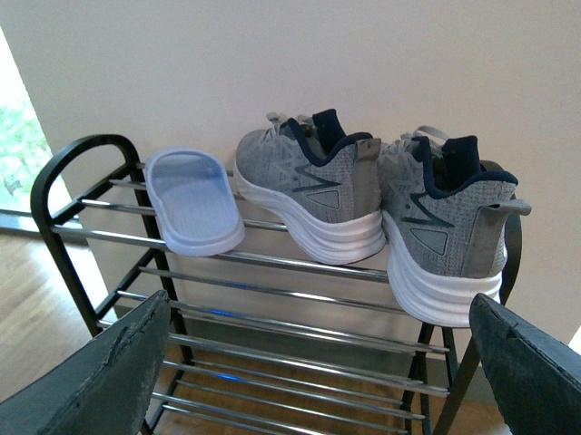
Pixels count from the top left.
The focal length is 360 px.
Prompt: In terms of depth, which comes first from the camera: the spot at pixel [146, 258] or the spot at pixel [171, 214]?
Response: The spot at pixel [171, 214]

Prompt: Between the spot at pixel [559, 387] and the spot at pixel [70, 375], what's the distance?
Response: 94 millimeters

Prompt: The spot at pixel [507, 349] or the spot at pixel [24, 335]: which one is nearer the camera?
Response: The spot at pixel [507, 349]

